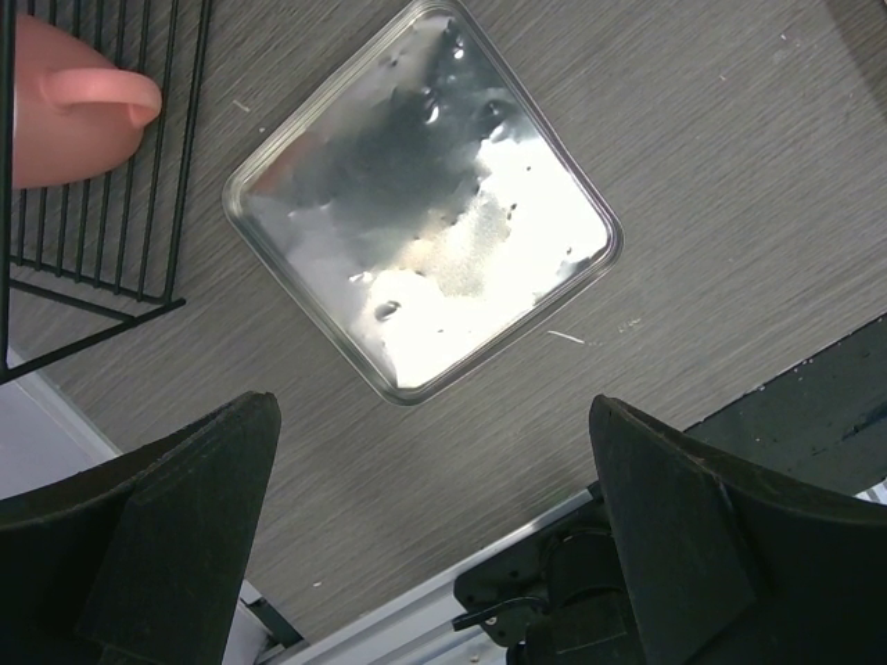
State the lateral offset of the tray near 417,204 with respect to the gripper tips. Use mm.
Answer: left 11 mm
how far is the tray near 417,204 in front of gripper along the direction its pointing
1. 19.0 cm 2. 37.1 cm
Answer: 1
